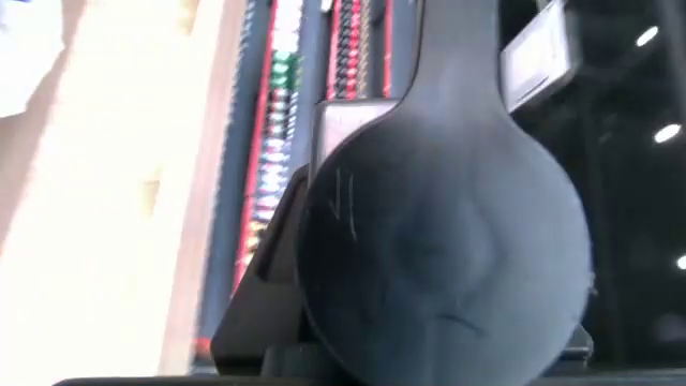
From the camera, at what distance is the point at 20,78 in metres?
0.441

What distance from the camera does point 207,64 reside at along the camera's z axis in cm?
44.1

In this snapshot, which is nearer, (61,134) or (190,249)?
(190,249)

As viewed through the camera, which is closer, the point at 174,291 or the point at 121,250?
the point at 174,291

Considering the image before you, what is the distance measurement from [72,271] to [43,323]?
73mm

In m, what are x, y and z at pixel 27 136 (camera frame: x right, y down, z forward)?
(-0.484, -0.082, 0.535)

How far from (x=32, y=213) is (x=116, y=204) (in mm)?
112

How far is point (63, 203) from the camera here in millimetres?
523

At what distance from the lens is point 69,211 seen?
0.521m

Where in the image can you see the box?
[538, 58]

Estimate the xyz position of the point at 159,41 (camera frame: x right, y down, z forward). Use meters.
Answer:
(-0.332, -0.273, 0.635)

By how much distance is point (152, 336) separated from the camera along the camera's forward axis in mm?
341

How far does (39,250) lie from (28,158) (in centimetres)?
14.6

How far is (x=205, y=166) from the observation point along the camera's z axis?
461mm

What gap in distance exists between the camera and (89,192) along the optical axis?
53.4 centimetres

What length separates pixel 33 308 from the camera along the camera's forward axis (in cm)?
47.8
